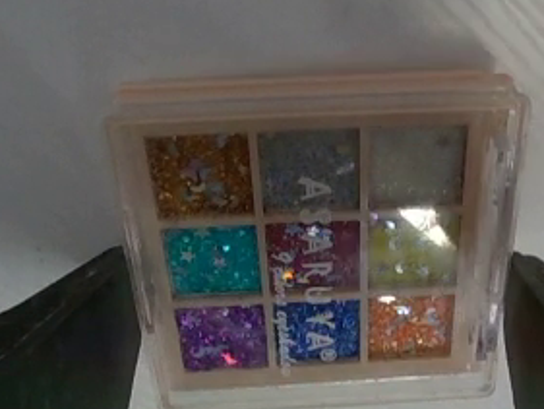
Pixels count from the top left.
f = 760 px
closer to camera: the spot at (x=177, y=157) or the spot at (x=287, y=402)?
The spot at (x=177, y=157).

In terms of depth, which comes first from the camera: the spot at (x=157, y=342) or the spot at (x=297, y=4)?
The spot at (x=297, y=4).

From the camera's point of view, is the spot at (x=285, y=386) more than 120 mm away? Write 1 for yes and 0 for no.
1

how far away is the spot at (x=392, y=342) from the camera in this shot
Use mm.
152 mm.

